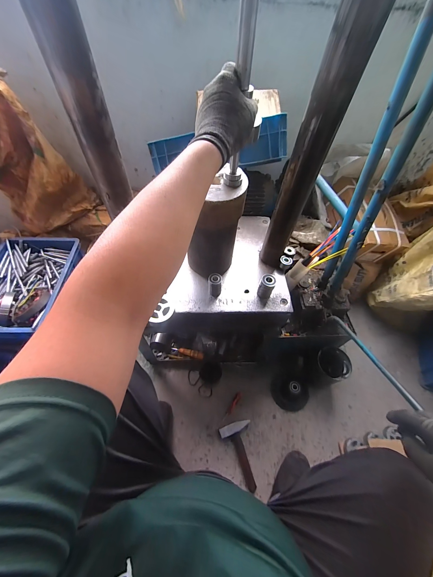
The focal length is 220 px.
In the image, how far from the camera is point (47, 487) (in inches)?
5.52

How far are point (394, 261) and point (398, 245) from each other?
4.87 inches

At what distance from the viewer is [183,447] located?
0.796m

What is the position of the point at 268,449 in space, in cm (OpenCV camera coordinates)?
(18.3, 57.6, 81.0)

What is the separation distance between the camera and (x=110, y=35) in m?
0.697

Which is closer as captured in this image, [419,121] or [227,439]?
[419,121]

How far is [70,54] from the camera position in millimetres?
299

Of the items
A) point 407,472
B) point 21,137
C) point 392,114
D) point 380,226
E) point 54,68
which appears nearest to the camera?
point 54,68

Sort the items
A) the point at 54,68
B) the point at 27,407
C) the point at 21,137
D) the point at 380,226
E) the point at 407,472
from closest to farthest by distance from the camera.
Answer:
1. the point at 27,407
2. the point at 54,68
3. the point at 407,472
4. the point at 21,137
5. the point at 380,226

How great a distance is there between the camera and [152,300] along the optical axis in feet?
0.830

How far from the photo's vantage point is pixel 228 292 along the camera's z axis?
2.056ft

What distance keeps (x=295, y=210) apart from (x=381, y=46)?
0.801 meters

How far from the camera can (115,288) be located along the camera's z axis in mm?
205

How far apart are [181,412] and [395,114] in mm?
1027

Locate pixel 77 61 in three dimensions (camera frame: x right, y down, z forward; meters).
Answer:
(-0.194, -0.317, 0.307)

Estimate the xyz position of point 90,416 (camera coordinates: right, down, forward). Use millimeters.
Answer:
(-96, 97, 170)

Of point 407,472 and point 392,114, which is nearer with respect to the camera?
point 407,472

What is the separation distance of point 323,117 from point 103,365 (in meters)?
0.483

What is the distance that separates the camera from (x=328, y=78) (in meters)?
0.337

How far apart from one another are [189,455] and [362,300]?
103.7 cm

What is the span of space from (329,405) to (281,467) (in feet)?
0.953

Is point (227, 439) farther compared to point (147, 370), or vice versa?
point (147, 370)

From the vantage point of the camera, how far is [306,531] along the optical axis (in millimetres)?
404
